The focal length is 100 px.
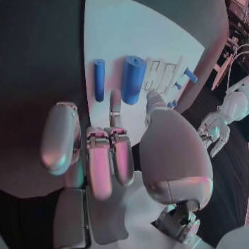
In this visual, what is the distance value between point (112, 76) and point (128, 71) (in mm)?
33

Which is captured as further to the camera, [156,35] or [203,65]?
[203,65]

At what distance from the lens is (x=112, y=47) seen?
0.367 feet

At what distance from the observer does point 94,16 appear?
75 millimetres

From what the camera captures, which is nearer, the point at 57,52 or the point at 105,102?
the point at 57,52

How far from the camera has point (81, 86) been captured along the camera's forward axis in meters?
0.13

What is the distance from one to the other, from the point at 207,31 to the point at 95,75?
36.7 cm

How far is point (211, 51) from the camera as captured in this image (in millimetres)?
266

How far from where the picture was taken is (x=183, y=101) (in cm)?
45.7

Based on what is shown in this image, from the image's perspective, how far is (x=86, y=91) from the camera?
13.7 cm

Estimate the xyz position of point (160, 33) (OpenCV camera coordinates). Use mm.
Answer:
(61, -129, 127)

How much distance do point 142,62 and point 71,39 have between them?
9.6 cm

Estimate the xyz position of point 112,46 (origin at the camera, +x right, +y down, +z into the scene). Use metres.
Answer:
(-0.018, -0.084, 0.111)

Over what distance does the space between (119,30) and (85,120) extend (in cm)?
13.6

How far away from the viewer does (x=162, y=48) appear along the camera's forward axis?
152mm

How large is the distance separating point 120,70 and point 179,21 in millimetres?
149

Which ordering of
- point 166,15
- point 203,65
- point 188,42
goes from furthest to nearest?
point 203,65, point 188,42, point 166,15

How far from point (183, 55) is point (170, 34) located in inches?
3.40

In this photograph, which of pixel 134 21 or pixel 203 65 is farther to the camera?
pixel 203 65

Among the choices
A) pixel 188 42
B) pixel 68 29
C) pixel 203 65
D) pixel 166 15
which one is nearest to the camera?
pixel 68 29

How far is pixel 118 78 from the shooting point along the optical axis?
0.15 m

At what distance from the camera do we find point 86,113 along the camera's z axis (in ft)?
0.54

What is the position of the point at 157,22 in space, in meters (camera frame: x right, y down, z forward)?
(0.051, -0.133, 0.111)
